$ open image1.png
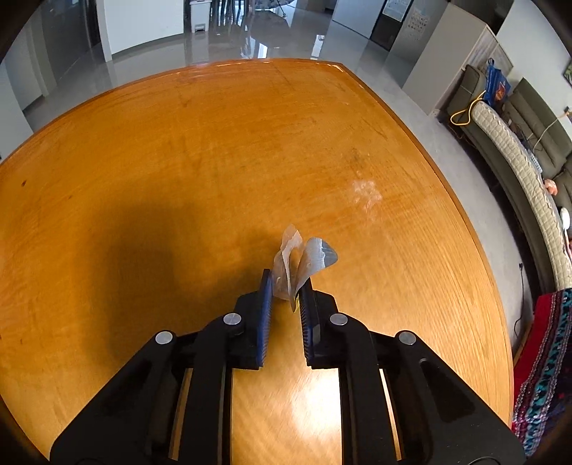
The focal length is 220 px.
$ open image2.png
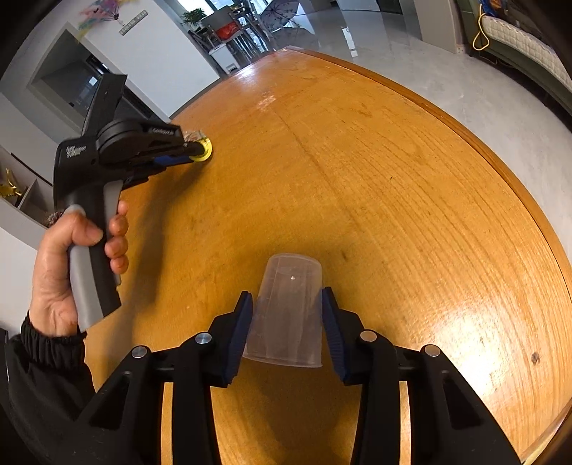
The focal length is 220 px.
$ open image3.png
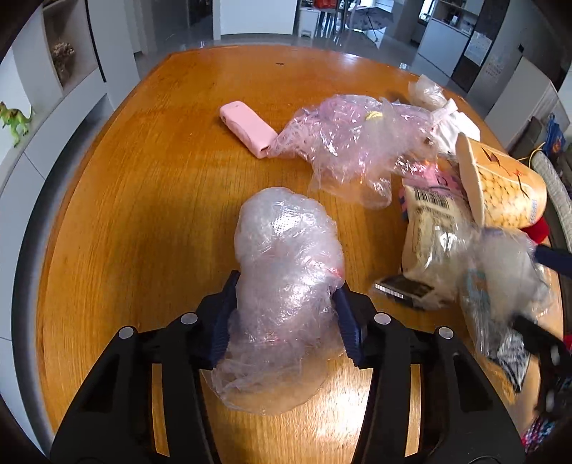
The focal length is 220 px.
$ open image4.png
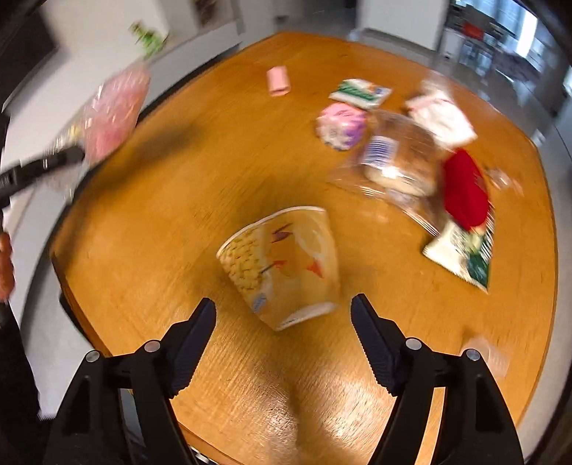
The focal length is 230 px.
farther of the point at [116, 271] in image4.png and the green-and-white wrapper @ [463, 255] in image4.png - The point at [116, 271] in image4.png.
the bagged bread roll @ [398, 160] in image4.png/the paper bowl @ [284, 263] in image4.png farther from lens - The bagged bread roll.
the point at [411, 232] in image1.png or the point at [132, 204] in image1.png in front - The point at [132, 204] in image1.png.
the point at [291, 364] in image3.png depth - 3.2 inches.
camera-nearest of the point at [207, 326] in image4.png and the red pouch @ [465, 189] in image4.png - The point at [207, 326] in image4.png.
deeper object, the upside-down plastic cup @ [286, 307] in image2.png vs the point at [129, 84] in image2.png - The point at [129, 84] in image2.png.
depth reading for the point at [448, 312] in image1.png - 5.6 inches.
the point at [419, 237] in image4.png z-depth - 7.0 inches.
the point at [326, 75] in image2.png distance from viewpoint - 9.0 inches.
